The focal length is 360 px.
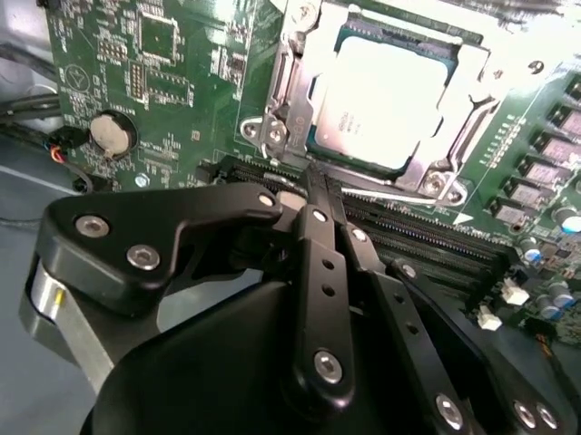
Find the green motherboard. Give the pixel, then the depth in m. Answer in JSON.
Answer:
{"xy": [155, 82], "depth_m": 0.157}

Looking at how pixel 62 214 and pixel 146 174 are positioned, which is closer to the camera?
pixel 62 214

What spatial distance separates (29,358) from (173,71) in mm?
124

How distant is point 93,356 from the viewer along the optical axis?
6.4 centimetres

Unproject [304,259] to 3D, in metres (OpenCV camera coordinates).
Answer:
(0.004, 0.011, 0.090)

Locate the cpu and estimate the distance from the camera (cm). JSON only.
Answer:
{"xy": [386, 95], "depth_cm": 13.2}

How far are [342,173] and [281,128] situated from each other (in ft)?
0.109

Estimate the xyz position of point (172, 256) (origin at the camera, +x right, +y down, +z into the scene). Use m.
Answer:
(-0.024, 0.009, 0.075)

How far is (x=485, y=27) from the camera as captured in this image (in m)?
0.119

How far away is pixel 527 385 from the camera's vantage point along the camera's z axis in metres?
0.084

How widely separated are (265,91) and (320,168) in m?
0.040

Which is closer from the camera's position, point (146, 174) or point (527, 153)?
point (527, 153)

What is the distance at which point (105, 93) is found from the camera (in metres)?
0.166

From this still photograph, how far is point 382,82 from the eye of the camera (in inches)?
5.09

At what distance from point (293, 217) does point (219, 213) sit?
30mm

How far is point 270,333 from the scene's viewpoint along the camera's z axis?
0.074 metres

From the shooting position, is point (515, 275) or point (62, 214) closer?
point (62, 214)

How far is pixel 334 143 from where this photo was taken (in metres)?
0.146

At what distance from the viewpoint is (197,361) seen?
0.203ft
